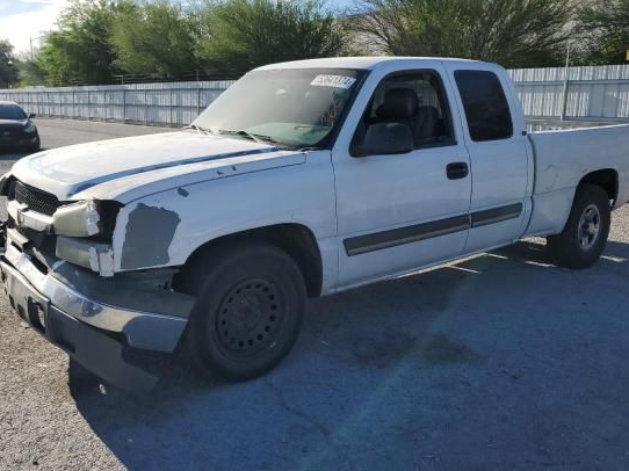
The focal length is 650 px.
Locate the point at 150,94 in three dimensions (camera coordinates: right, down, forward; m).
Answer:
(-7.99, -6.86, 31.09)

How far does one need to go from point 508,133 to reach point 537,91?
11697mm

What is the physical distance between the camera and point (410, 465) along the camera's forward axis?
3.10 meters

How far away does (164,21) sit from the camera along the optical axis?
138 feet

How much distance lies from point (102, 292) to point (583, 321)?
358 cm

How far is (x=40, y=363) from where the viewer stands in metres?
4.12

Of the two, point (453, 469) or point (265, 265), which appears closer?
point (453, 469)

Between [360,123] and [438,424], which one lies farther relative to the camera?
[360,123]

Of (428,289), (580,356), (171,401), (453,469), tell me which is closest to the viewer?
(453,469)

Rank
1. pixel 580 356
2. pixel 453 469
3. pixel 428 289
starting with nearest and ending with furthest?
pixel 453 469
pixel 580 356
pixel 428 289

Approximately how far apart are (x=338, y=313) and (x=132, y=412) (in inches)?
77.6

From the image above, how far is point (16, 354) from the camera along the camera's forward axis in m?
4.24

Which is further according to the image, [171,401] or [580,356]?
[580,356]

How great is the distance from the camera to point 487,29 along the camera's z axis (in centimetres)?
2321

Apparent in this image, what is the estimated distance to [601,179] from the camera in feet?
21.2

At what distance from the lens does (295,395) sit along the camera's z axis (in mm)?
3769

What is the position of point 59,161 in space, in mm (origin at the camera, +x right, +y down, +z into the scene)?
(-1594, -461, 3998)

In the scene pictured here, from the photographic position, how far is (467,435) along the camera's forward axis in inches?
133

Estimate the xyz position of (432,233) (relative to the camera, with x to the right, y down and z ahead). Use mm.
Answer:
(845, -13, 4652)

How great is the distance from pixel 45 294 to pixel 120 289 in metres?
0.46

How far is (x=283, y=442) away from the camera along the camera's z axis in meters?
3.29

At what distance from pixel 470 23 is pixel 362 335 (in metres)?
21.0

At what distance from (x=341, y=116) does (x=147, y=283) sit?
5.48 ft
